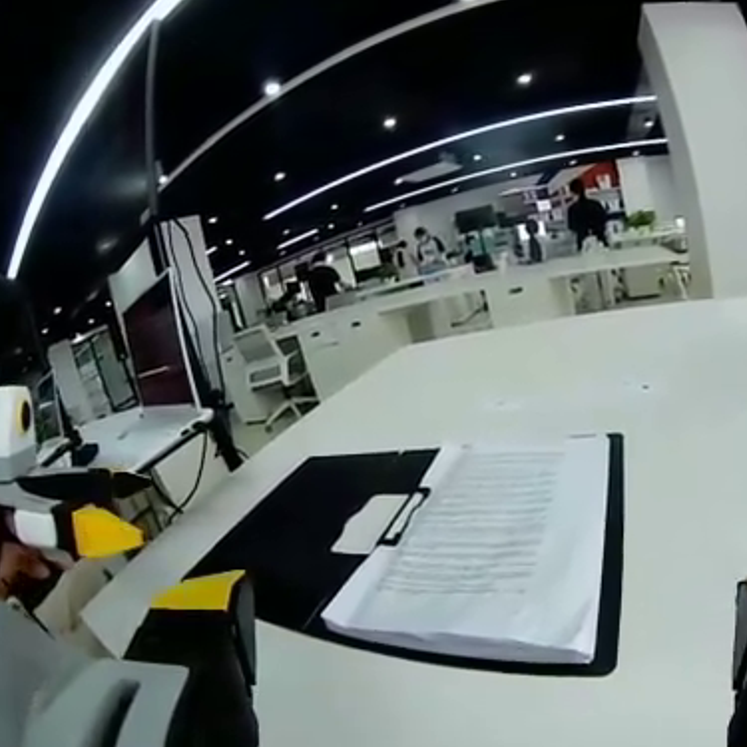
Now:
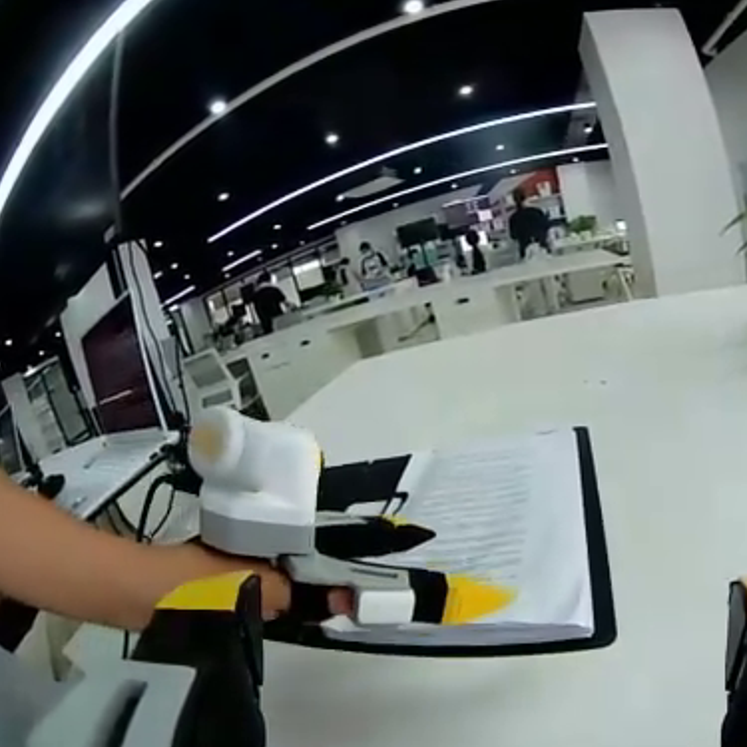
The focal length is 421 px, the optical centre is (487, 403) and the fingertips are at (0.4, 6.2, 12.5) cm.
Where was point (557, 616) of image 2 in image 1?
[558, 639]
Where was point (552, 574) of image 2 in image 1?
[561, 592]
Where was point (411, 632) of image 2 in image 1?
[414, 637]
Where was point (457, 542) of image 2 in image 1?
[469, 547]
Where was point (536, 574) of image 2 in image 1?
[545, 591]
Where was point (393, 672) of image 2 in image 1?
[393, 675]
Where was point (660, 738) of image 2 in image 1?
out of view
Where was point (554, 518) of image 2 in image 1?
[573, 531]
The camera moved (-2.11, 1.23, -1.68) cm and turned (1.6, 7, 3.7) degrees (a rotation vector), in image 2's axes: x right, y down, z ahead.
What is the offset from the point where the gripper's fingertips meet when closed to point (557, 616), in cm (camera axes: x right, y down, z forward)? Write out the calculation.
Same point in image 1: (558, 639)
Lens distortion: too large to triangulate
Depth ≈ 25.6 cm
Right of the camera ≈ 4.8 cm
Down from the camera ≈ 14.5 cm
From the fingertips = (right, down, depth) − fingertips = (4.8, 14.5, 25.6) − (0.4, 6.2, 12.5) = (4.4, 8.3, 13.1) cm
Between the fingers? no
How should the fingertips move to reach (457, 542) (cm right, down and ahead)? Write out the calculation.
Same point in image 1: (469, 547)
Lens distortion: too large to triangulate
Depth ≈ 36.1 cm
Right of the camera ≈ -2.7 cm
Down from the camera ≈ 12.5 cm
From the fingertips = (right, down, depth) − fingertips = (-2.7, 12.5, 36.1) − (0.4, 6.2, 12.5) = (-3.1, 6.3, 23.6) cm
Between the fingers? no
